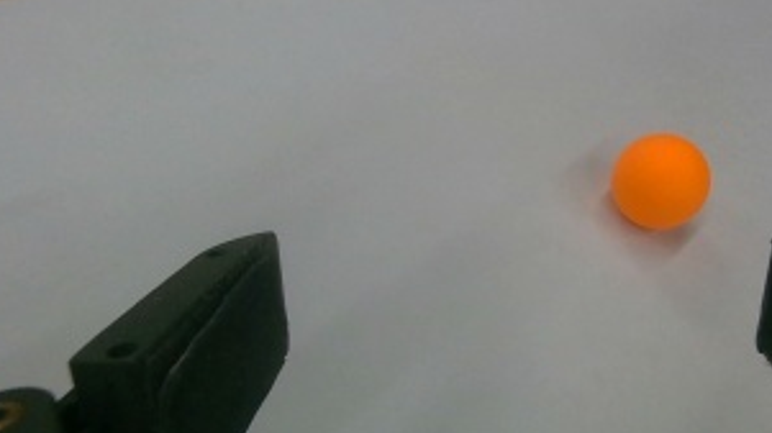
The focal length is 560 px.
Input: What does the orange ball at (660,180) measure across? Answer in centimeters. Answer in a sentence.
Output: The estimated width of the orange ball at (660,180) is 3.8 cm.
